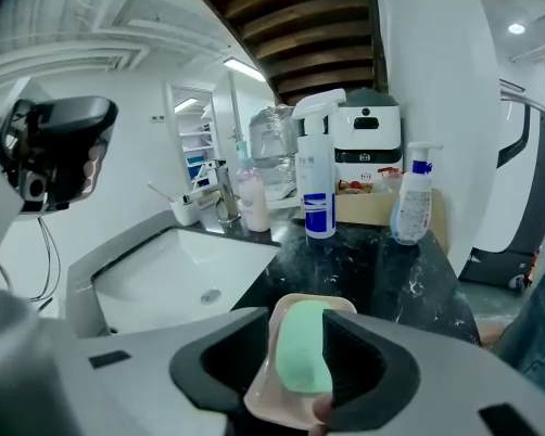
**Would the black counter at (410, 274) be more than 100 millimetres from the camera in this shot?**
yes

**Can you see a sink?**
yes

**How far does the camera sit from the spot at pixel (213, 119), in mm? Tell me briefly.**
Around 2828 millimetres.

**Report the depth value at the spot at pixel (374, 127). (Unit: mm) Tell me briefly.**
About 895 millimetres from the camera.

